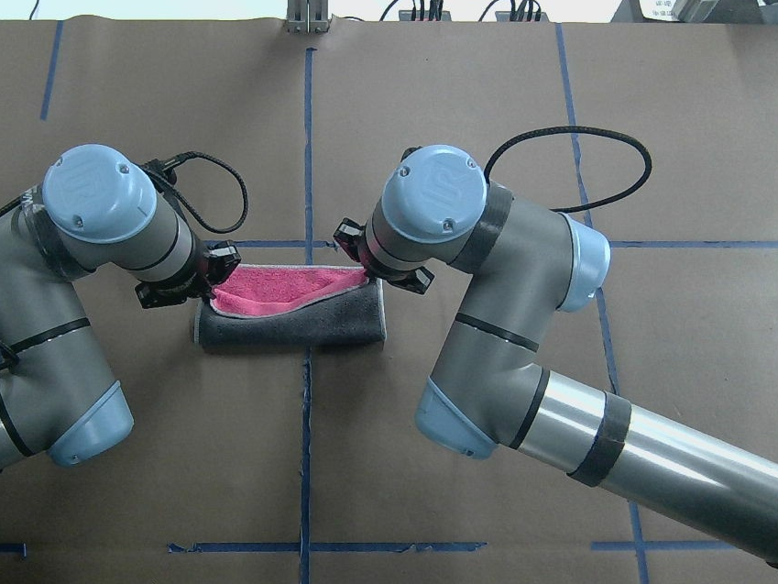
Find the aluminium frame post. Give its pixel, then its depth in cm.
(307, 11), 99.2 cm
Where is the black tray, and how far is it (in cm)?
(646, 5), 110.2 cm
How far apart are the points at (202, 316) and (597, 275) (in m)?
0.49
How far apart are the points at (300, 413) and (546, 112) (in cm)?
59.8
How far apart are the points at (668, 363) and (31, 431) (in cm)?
75.6
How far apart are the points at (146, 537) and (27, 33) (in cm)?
80.9
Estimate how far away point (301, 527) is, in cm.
76.4
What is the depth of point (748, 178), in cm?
93.9
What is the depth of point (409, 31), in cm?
103.0
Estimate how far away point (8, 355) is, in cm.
52.7
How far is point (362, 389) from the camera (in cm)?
82.3
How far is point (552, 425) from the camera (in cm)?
51.6
